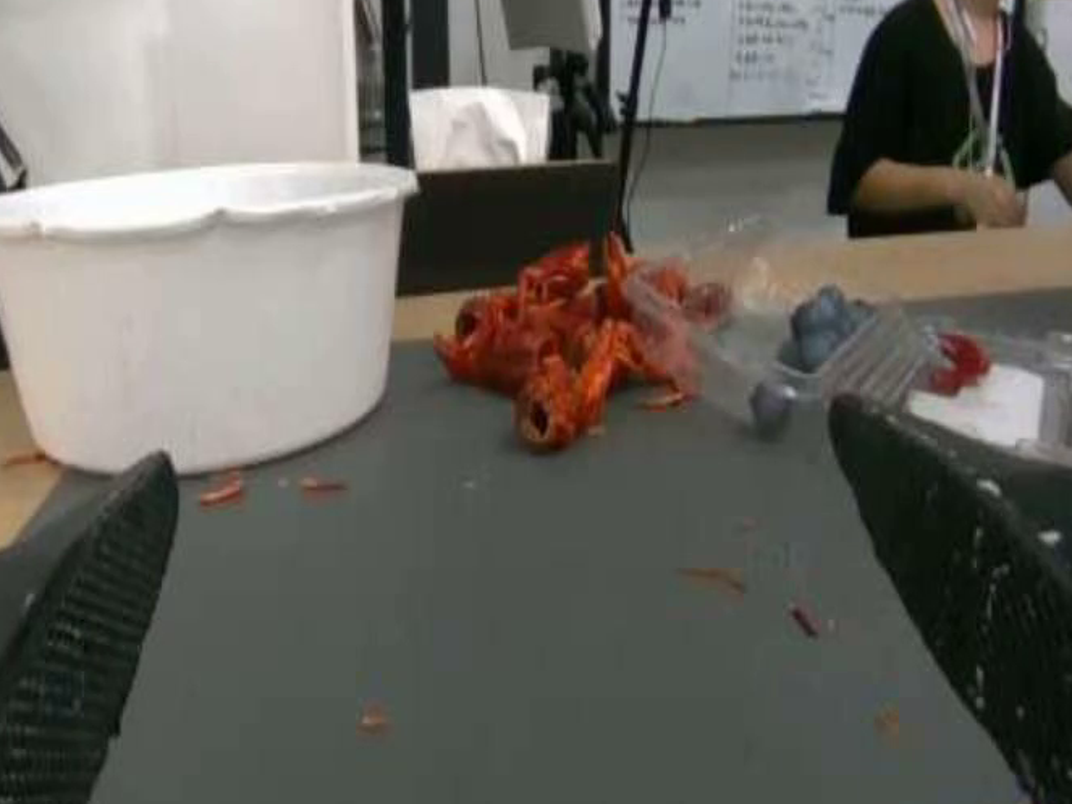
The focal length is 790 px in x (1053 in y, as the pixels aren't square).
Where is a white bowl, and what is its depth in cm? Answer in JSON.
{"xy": [199, 314], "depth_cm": 32.2}
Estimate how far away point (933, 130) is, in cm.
169.6
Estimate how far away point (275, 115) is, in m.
0.695
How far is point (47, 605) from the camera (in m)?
0.086
